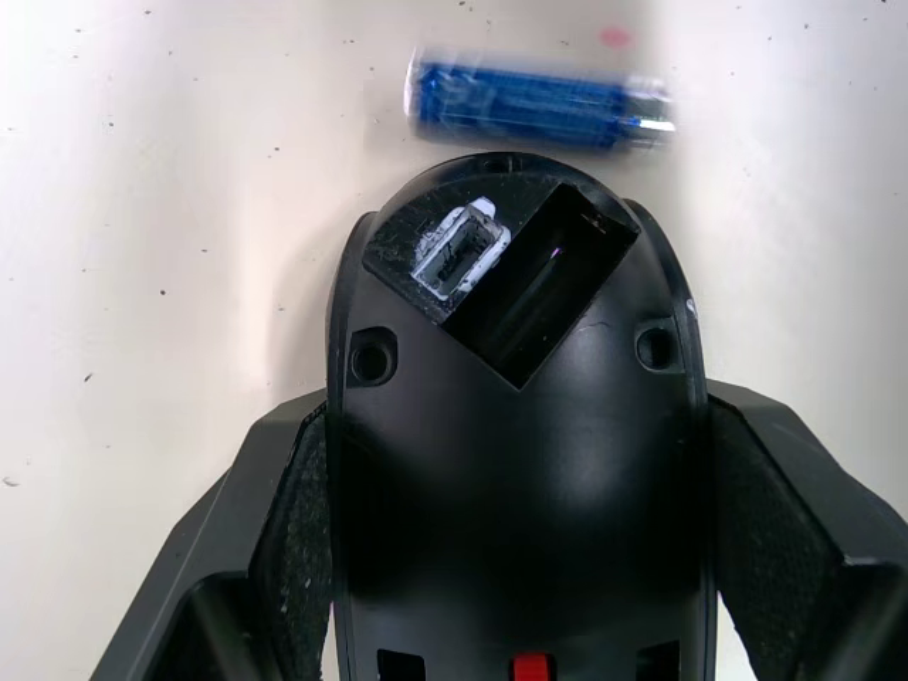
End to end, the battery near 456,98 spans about two inches.
